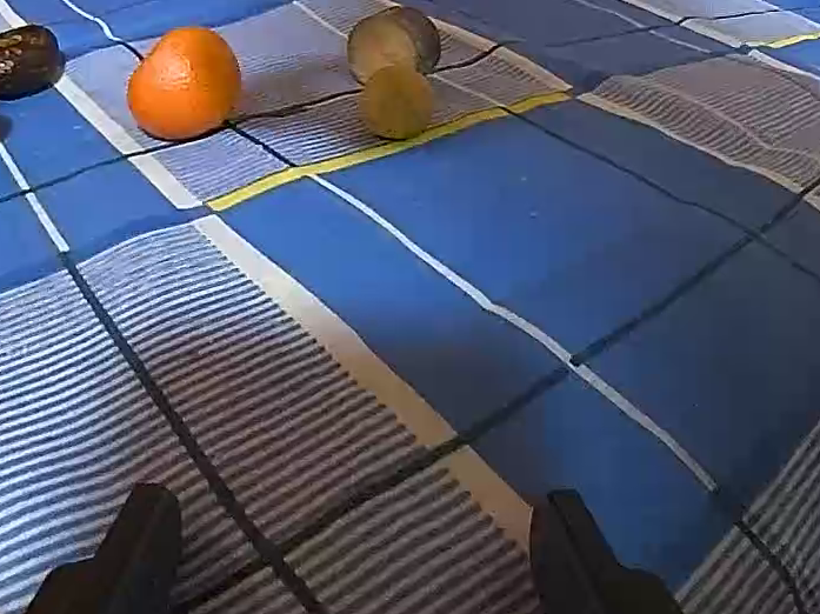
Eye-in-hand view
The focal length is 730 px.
the yellow fruit at (394,102) grasp width (millimetres): 25
